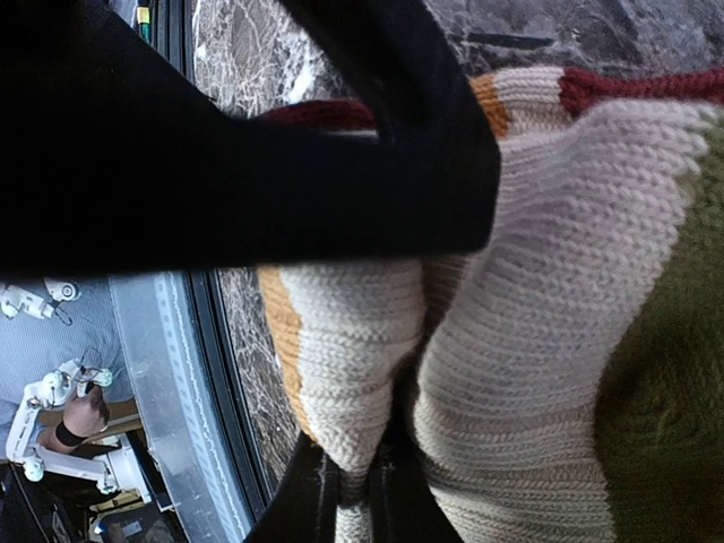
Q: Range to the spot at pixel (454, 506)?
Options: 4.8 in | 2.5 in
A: 2.5 in
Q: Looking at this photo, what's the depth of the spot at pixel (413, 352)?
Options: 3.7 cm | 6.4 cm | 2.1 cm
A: 6.4 cm
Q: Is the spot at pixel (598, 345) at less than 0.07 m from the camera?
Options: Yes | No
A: Yes
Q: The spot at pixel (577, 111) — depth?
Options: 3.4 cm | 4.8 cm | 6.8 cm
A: 4.8 cm
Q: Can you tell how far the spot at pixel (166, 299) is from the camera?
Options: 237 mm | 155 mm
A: 237 mm
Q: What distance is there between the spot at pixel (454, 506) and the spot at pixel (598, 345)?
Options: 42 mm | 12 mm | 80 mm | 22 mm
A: 42 mm
